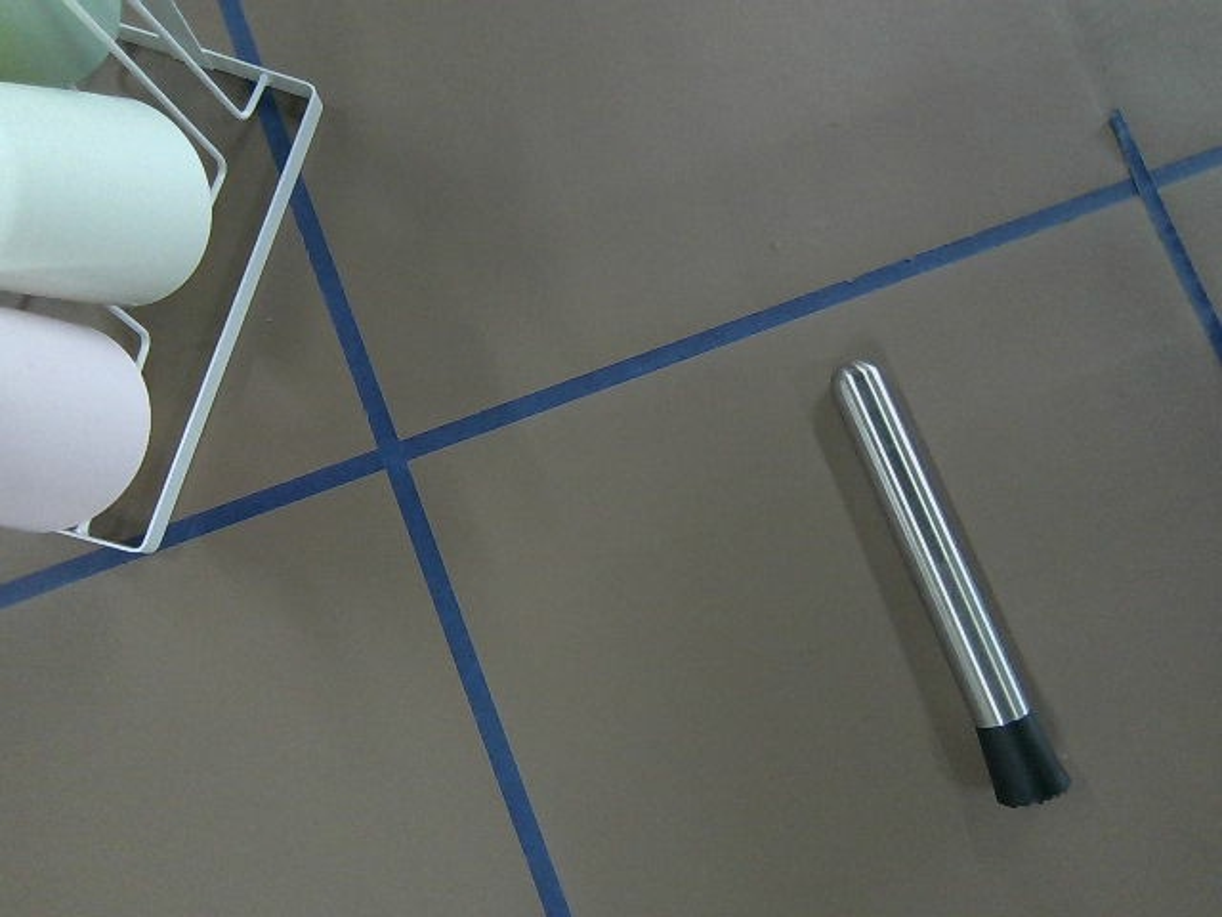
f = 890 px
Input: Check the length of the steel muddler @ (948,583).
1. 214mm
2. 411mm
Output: 1
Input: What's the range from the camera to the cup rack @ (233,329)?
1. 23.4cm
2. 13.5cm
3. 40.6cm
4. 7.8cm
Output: 3
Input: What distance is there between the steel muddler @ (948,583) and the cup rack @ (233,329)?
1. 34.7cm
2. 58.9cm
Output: 1
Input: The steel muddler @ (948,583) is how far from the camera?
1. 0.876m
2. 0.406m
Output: 2
